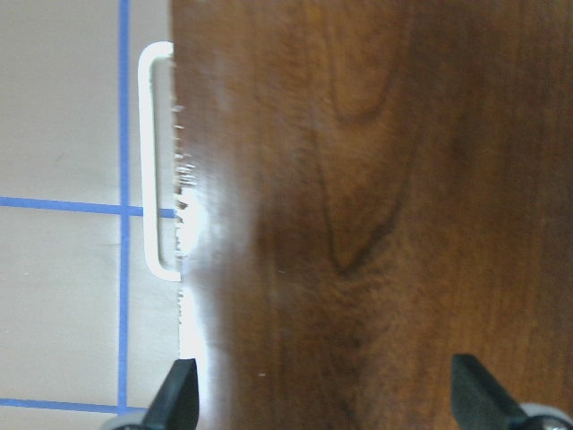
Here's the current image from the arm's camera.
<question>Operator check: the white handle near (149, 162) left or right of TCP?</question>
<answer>Looks like left.</answer>
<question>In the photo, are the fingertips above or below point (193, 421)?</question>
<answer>The fingertips appear above point (193, 421) in the photo.</answer>
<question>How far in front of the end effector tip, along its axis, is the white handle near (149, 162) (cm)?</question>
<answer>About 30.3 cm.</answer>
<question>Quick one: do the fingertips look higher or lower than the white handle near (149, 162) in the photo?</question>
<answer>The fingertips are lower in the photo.</answer>
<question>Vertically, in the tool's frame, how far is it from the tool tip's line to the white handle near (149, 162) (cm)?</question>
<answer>Estimate: 8.3 cm up.</answer>
